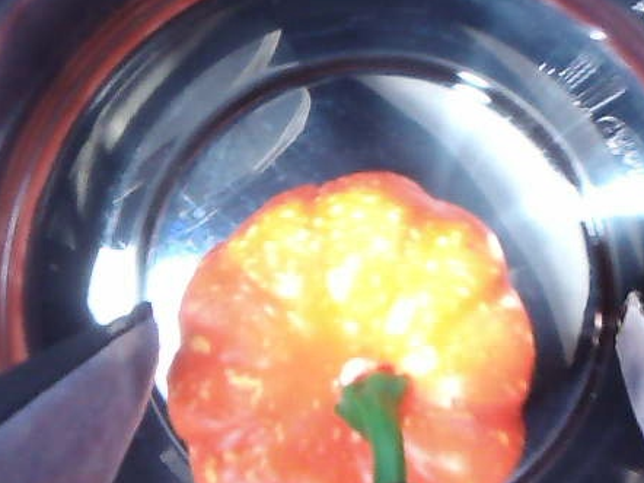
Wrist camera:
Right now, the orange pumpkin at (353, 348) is 2 cm from the gripper tips.
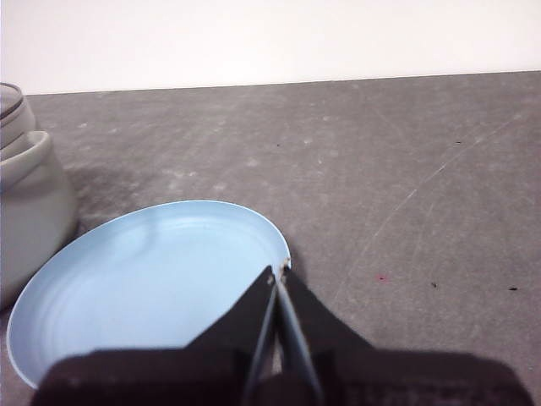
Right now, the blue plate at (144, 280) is 21 cm from the gripper tips.
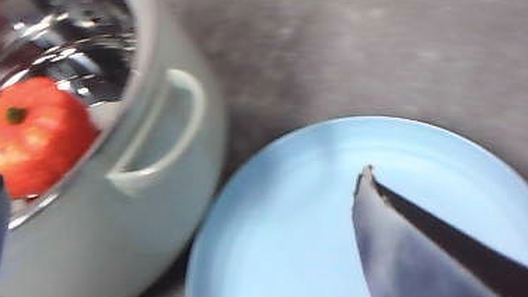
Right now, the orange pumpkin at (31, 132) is 27 cm from the gripper tips.
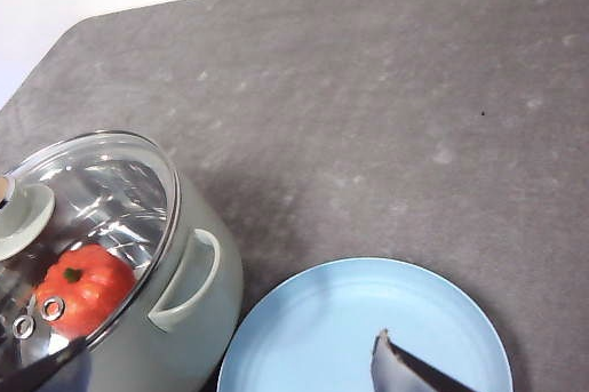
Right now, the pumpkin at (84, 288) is 29 cm from the gripper tips.
